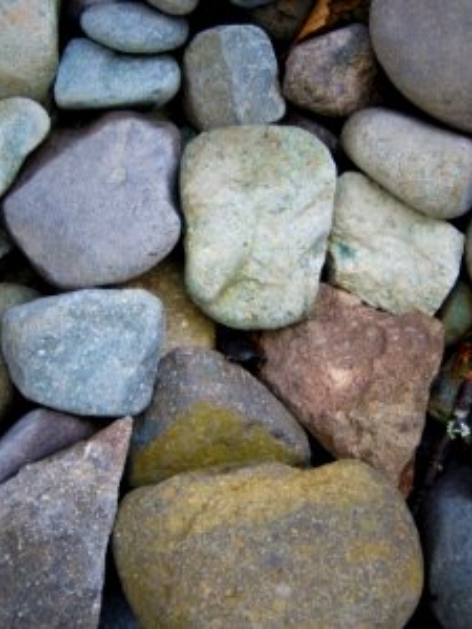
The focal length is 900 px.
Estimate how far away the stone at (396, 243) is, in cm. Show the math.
Edge pixels: (334, 206), (458, 276)
Actual span ~ 7.1 cm
Apparent span = sqrt((458 - 334)**2 + (276 - 206)**2) = 142 px
Depth = focal length * actual span / apparent span = 900 * 7.1 / 142 = 45.0 cm
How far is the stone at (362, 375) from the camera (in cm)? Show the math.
Edge pixels: (258, 343), (428, 397)
Actual span ~ 8.6 cm
Apparent span = sqrt((428 - 258)**2 + (397 - 343)**2) = 178 px
Depth = focal length * actual span / apparent span = 900 * 8.6 / 178 = 43.5 cm
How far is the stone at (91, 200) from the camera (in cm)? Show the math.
Edge pixels: (1, 211), (179, 211)
Actual span ~ 8.4 cm
Apparent span = 179 - 1 = 178 px
Depth = focal length * actual span / apparent span = 900 * 8.4 / 178 = 42.5 cm
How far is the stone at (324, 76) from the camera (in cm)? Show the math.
Edge pixels: (284, 70), (377, 70)
Actual span ~ 4.5 cm
Apparent span = 377 - 284 = 93 px
Depth = focal length * actual span / apparent span = 900 * 4.5 / 93 = 43.5 cm
